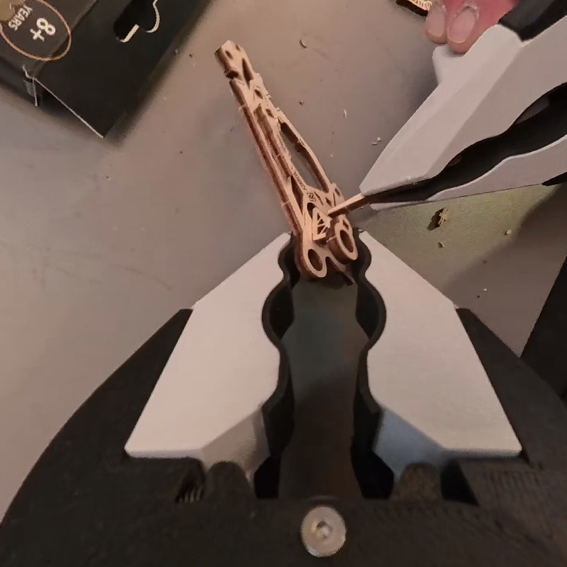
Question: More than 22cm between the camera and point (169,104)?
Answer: No

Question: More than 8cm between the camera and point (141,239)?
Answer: Yes

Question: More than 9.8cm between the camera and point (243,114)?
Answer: Yes

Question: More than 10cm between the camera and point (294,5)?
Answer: Yes

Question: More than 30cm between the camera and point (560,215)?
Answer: No

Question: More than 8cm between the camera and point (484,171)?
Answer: Yes

